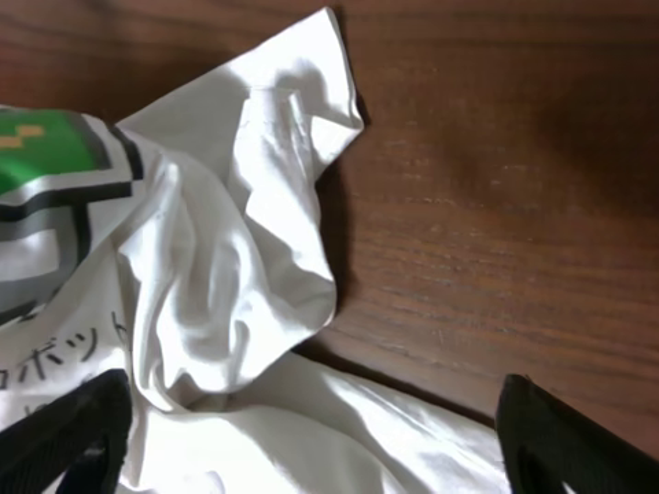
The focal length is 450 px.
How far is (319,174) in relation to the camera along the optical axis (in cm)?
21.0

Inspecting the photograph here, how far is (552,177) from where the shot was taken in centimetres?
17.2

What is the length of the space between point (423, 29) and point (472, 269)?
0.344ft

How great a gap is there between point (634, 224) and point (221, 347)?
0.549ft

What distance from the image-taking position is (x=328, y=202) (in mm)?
208

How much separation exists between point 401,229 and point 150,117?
0.524 feet

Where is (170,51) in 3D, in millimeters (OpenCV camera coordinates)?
(-90, -110, 247)

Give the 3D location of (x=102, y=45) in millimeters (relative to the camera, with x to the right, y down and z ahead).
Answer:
(-141, -125, 269)

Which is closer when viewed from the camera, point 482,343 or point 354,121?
point 482,343

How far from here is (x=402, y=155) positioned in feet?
0.639

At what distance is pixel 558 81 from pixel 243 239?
142 mm

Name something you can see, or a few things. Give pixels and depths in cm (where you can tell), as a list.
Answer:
- dark lettering (7, 382)
- square graphic (3, 206)
- T-shirt (223, 275): 19.6 cm

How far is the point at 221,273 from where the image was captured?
7.74 inches

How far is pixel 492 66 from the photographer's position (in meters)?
0.181

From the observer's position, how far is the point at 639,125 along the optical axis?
0.530 ft

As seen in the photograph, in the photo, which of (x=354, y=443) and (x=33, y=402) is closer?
(x=33, y=402)

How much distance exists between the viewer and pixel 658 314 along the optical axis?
159 millimetres

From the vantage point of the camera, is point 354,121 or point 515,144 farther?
point 354,121
